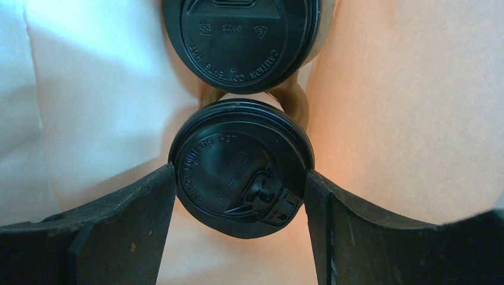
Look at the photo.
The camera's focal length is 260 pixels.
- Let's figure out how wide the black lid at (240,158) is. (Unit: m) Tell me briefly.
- The breadth of the black lid at (240,158) is about 0.074 m.
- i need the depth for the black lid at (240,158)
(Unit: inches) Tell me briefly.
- The estimated depth of the black lid at (240,158) from the camera is 5.3 in.
